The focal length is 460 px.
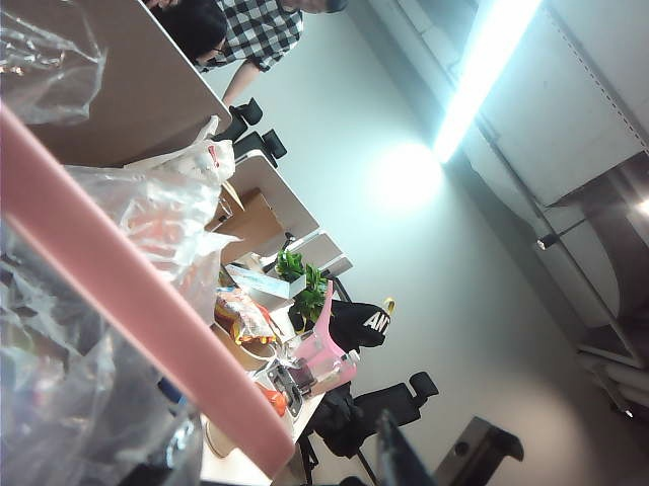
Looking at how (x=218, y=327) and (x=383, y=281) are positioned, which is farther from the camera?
(x=383, y=281)

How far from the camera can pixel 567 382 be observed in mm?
4952

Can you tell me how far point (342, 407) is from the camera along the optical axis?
3080 mm

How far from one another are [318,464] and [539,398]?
8.820 feet

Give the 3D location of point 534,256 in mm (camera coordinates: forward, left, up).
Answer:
(5162, -2253, -137)

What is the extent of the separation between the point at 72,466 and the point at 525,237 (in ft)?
17.91

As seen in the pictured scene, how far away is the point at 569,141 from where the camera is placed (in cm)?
316.2

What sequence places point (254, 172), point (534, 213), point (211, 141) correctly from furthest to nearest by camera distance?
point (534, 213) → point (254, 172) → point (211, 141)

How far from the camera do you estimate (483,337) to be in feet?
16.26

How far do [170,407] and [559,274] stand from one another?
5.40 m

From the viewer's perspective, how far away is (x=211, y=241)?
218mm

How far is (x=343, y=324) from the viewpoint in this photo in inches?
79.19

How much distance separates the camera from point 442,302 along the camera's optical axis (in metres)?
4.97

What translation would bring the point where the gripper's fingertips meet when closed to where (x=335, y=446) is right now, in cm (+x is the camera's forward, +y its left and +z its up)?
(301.1, -2.1, -132.0)

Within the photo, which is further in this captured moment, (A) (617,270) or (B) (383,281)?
(B) (383,281)

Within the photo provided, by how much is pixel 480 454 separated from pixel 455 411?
16.765ft

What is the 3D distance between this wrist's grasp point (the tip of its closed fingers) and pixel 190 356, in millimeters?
25

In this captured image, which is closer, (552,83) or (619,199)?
(552,83)

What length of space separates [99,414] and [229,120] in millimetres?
901

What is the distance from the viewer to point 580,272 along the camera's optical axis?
427.4 cm

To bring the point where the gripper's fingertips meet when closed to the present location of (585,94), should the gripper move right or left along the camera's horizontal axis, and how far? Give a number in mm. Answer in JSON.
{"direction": "right", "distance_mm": 1498}

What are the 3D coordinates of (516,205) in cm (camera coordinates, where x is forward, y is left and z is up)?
(458.2, -181.9, 39.2)

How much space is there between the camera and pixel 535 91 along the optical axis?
124.55 inches

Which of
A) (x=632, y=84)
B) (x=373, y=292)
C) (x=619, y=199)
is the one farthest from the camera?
(x=373, y=292)

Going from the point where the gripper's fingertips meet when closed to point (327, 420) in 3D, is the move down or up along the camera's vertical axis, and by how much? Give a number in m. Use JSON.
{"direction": "down", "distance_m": 1.123}

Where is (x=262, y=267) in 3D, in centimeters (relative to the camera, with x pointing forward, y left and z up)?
(200.9, 31.1, -10.2)

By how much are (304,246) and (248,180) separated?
1.27 m
